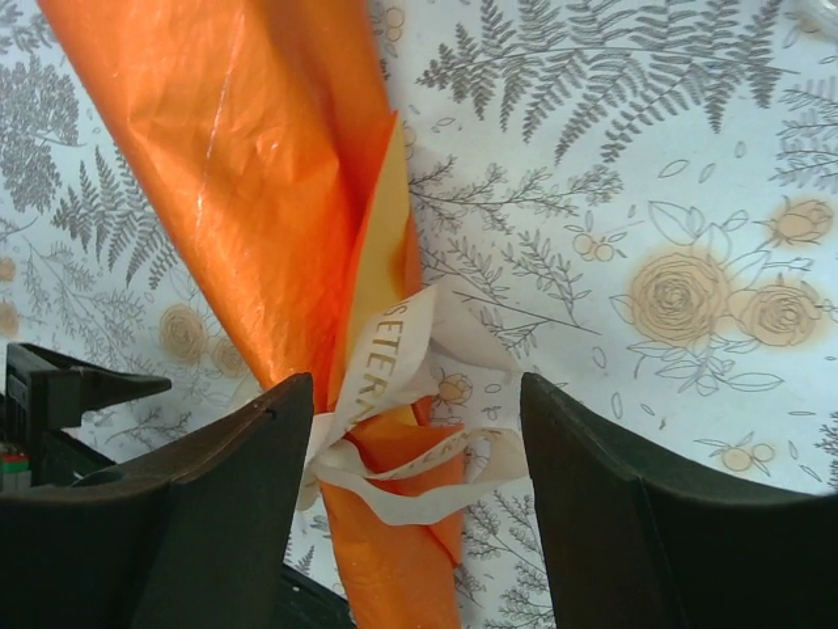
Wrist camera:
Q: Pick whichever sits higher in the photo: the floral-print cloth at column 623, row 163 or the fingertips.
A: the floral-print cloth at column 623, row 163
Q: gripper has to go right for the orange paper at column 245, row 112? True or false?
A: false
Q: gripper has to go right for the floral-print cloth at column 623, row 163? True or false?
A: true
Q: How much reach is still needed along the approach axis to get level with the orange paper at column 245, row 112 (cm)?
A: 8.9 cm
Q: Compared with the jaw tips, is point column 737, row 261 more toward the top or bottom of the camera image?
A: top
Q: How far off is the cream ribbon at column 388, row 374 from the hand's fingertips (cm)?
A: 2.5 cm
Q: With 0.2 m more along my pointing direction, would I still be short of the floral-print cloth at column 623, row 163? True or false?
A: false
